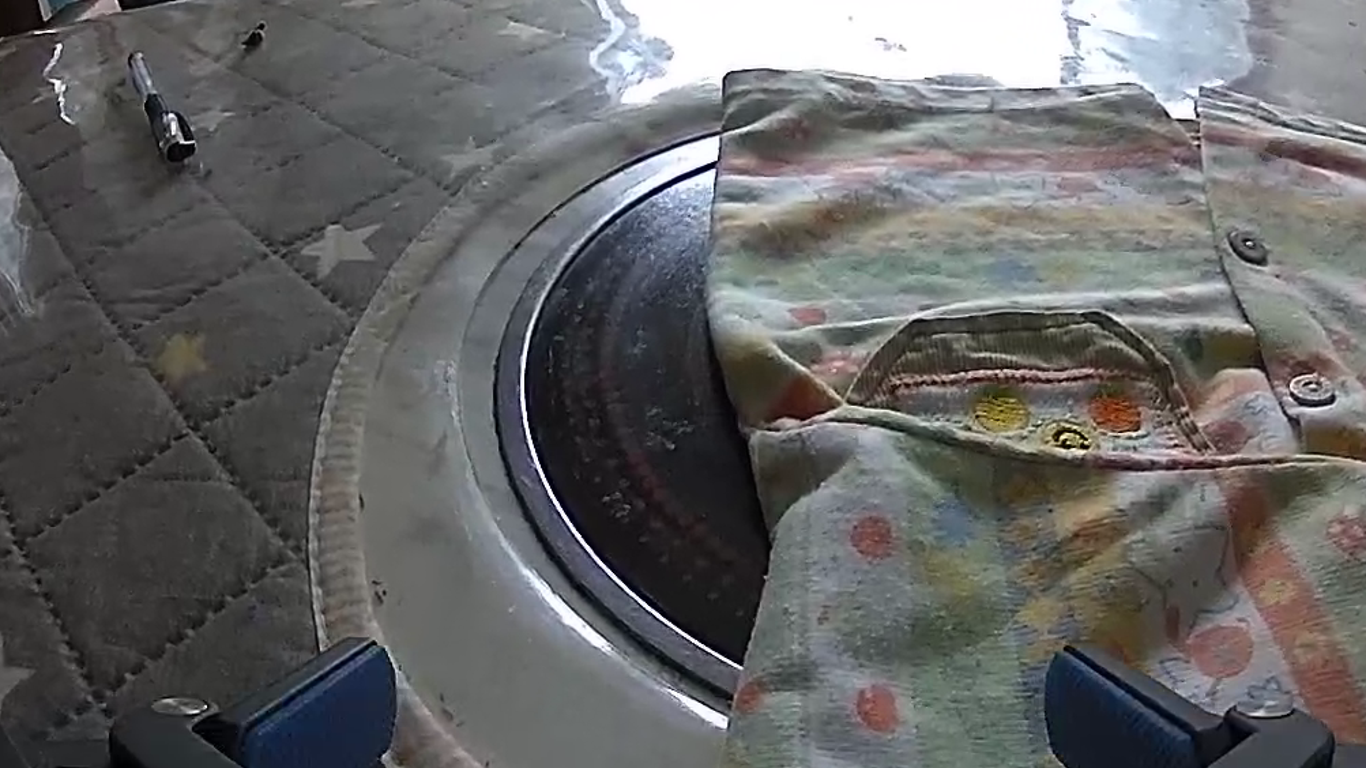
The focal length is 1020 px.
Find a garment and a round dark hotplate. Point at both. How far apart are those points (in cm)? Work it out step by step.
Garment: pixel (1256, 402), depth ≈ 22.3 cm
Round dark hotplate: pixel (628, 465), depth ≈ 22.4 cm
Difference across the image ≈ 15.1 cm
Depth difference = 22.4 - 22.3 = 0.1 cm
Distance = sqrt(difference across the image^2 + depth difference^2) = sqrt(15.1^2 + 0.1^2) = 15.1 cm
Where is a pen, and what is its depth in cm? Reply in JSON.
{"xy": [173, 138], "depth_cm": 33.1}
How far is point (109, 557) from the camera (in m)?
0.196
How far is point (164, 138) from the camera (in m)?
0.332
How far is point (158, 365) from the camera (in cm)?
24.5
